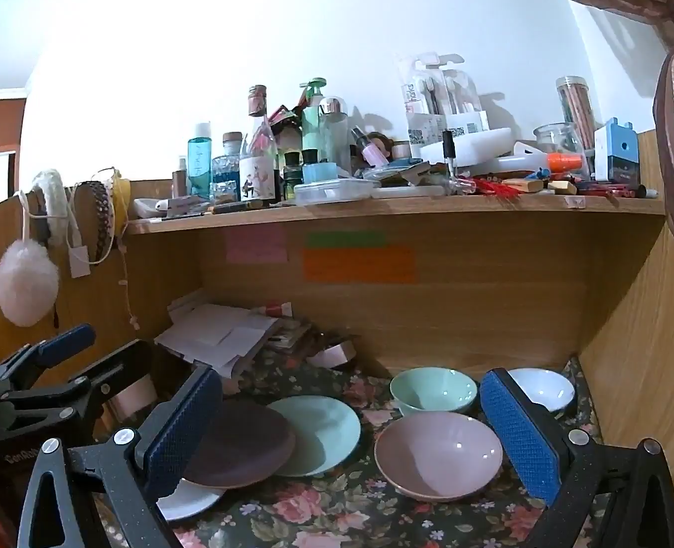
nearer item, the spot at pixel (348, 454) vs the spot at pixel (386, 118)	The spot at pixel (348, 454)
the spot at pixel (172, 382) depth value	51.2 centimetres
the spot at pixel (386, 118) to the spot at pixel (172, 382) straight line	62.4 centimetres
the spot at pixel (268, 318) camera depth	52.6 centimetres
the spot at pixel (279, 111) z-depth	46.7 centimetres
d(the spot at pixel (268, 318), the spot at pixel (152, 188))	34.2 centimetres
